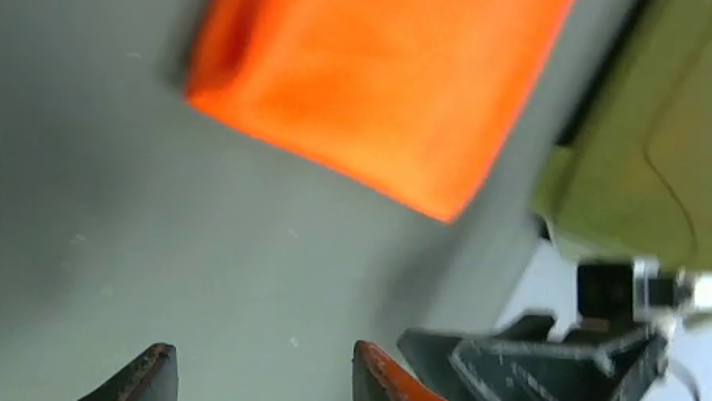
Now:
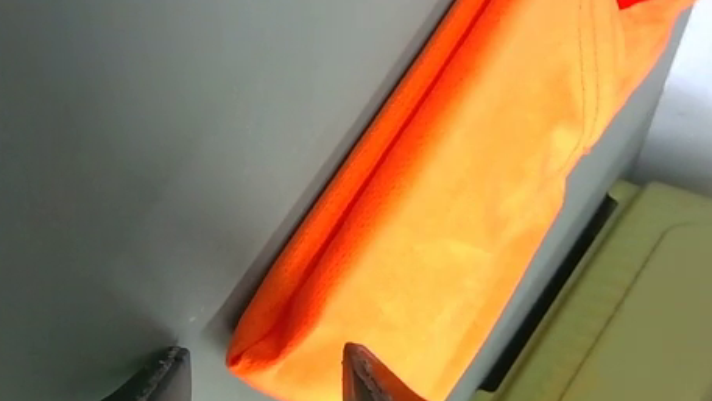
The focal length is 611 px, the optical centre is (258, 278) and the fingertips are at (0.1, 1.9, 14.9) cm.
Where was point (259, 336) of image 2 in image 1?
[214, 67]
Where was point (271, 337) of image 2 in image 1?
[227, 64]
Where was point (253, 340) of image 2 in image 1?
[209, 73]
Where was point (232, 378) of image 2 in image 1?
[196, 114]
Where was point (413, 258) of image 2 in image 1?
out of view
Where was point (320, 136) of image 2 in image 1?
out of view
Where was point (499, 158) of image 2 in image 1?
out of view
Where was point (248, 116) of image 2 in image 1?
out of view
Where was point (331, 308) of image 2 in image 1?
[290, 23]
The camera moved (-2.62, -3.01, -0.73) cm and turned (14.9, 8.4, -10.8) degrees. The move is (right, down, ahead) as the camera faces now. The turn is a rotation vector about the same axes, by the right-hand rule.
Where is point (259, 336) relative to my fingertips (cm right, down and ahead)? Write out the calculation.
Same point in image 1: (214, 67)
Lens distortion: small
Corrected for the turn = (214, 67) rotated by (-14.9, -8.4, 10.8) degrees = (152, 218)
Disparity in y = 218 - 336 = -118 px
Pixels from centre = 218 - 278 = -60 px
Depth = (focal length * move down - pixels from centre * move ahead) / disparity = (611 * (-3.01) - (-60) * (-0.73)) / (-118) = (-1839.11 - 43.8) / (-118) = -1882.91 / (-118) = 16.0 cm
Right of the camera = (x - centre x) * depth / focal length = (259 - 258) * 16.0 / 611 = 0.0 cm
Down from the camera = (y - centre y) * depth / focal length = (336 - 278) * 16.0 / 611 = 1.5 cm
Offset = (right, down, depth) - fingertips = (0.0, 1.5, 16.0) - (0.1, 1.9, 14.9) = (-0.1, -0.4, 1.1) cm
Would closing now pinch that exact spot? maybe
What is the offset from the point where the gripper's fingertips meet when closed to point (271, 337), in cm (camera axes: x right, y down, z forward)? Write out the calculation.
Same point in image 1: (227, 64)
Lens distortion: small
Corrected for the turn = (227, 64) rotated by (-14.9, -8.4, 10.8) degrees = (165, 218)
Disparity in y = 218 - 337 = -119 px
Pixels from centre = 218 - 278 = -60 px
Depth = (focal length * move down - pixels from centre * move ahead) / disparity = (611 * (-3.01) - (-60) * (-0.73)) / (-119) = (-1839.11 - 43.8) / (-119) = -1882.91 / (-119) = 15.8 cm
Right of the camera = (x - centre x) * depth / focal length = (271 - 258) * 15.8 / 611 = 0.3 cm
Down from the camera = (y - centre y) * depth / focal length = (337 - 278) * 15.8 / 611 = 1.5 cm
Offset = (right, down, depth) - fingertips = (0.3, 1.5, 15.8) - (0.1, 1.9, 14.9) = (0.2, -0.4, 0.9) cm
Would closing now pinch that exact spot? maybe
